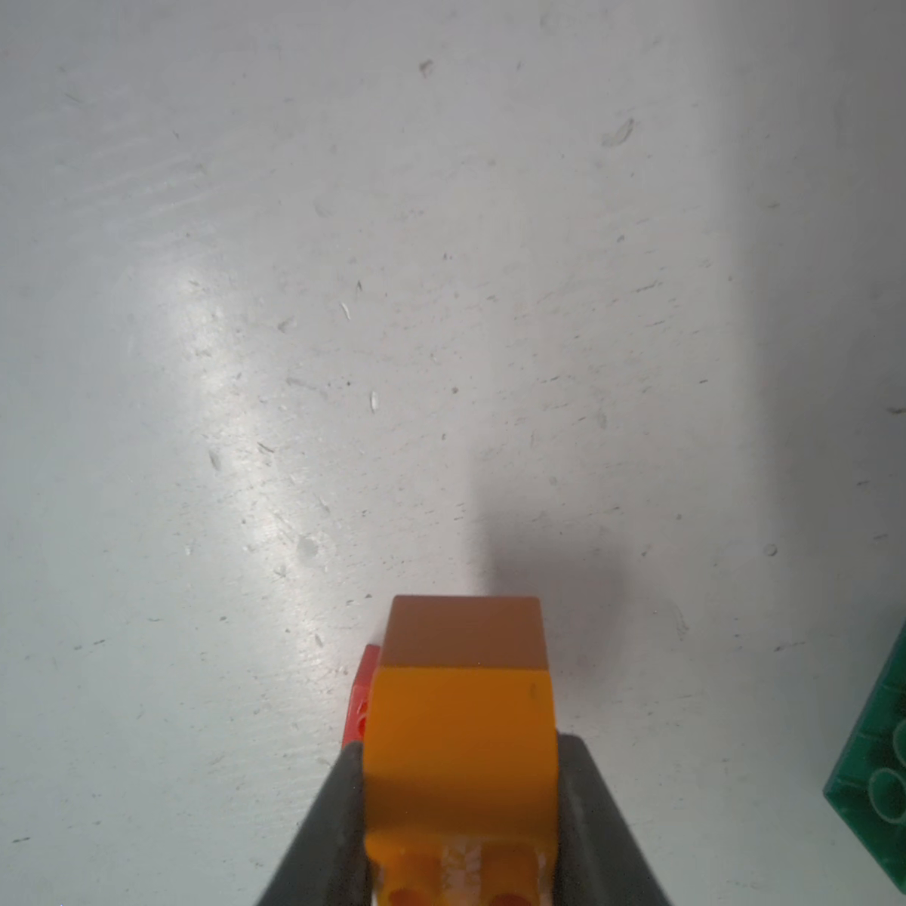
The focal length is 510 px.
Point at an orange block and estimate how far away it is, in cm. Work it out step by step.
Position in the image: (461, 756)
Opposite edges: (364, 750), (556, 750)
Span in pixels = 556 - 364 = 192 px
Real span: about 3.1 cm
Distance = focal length * real span / span in pixels = 510 * 3.1 / 192 = 8.2 cm
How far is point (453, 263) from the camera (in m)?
0.128
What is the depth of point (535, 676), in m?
0.086
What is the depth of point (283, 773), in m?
0.163
